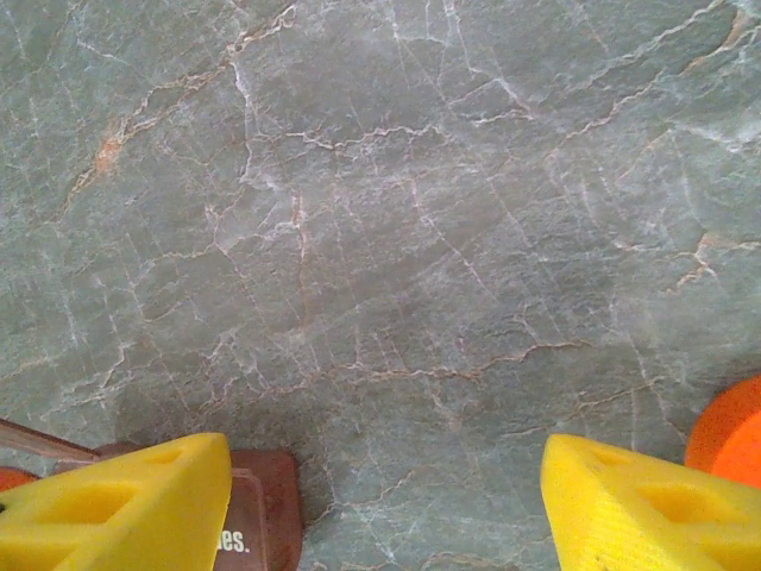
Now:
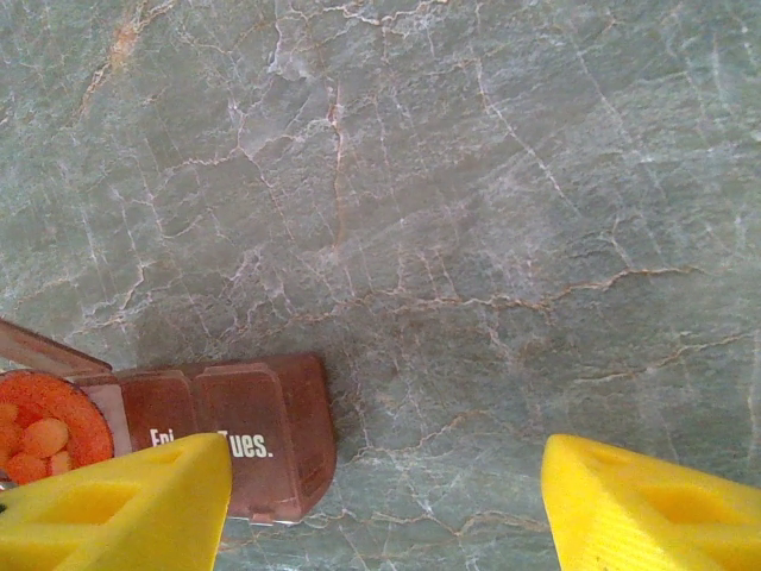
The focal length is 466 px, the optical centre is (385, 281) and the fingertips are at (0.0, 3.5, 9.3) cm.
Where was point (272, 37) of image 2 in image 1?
[243, 154]
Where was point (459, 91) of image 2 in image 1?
[399, 203]
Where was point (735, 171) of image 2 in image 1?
[605, 269]
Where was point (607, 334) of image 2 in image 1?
[525, 396]
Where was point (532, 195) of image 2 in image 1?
[460, 286]
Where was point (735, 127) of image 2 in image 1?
[602, 237]
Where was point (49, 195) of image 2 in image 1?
[30, 282]
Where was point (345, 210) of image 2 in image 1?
[309, 298]
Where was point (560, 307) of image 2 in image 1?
[487, 375]
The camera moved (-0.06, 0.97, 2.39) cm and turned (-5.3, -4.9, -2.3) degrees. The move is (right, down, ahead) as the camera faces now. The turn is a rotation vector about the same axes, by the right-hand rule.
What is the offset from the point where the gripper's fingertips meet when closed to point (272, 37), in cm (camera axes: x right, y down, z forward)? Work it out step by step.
Match in image 1: (243, 154)
Lens distortion: small
Without the rotation = (243, 154) rotated by (5.3, 4.9, 2.3) degrees = (288, 105)
Disparity in y = 105 - 37 = 68 px
Pixels from centre = 105 - 281 = -176 px
Depth = (focal length * move down - pixels from centre * move ahead) / disparity = (466 * 0.97 - (-176) * 2.39) / 68 = (452.02 - (-420.64)) / 68 = 872.66 / 68 = 12.8 cm
Right of the camera = (x - centre x) * depth / focal length = (272 - 385) * 12.8 / 466 = -3.1 cm
Down from the camera = (y - centre y) * depth / focal length = (37 - 281) * 12.8 / 466 = -6.7 cm
Offset = (right, down, depth) - fingertips = (-3.1, -6.7, 12.8) - (0.0, 3.5, 9.3) = (-3.1, -10.2, 3.5) cm
If I closed now, would that point be between the fingertips? no
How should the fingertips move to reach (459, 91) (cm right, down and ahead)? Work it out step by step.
Match in image 1: (399, 203)
Lens distortion: small
Without the rotation = (399, 203) rotated by (5.3, 4.9, 2.3) degrees = (444, 159)
Disparity in y = 159 - 91 = 68 px
Pixels from centre = 159 - 281 = -122 px
Depth = (focal length * move down - pixels from centre * move ahead) / disparity = (466 * 0.97 - (-122) * 2.39) / 68 = (452.02 - (-291.58)) / 68 = 743.6 / 68 = 10.9 cm
Right of the camera = (x - centre x) * depth / focal length = (459 - 385) * 10.9 / 466 = 1.7 cm
Down from the camera = (y - centre y) * depth / focal length = (91 - 281) * 10.9 / 466 = -4.4 cm
Offset = (right, down, depth) - fingertips = (1.7, -4.4, 10.9) - (0.0, 3.5, 9.3) = (1.7, -7.9, 1.6) cm
If I closed now, would that point be between the fingertips? no
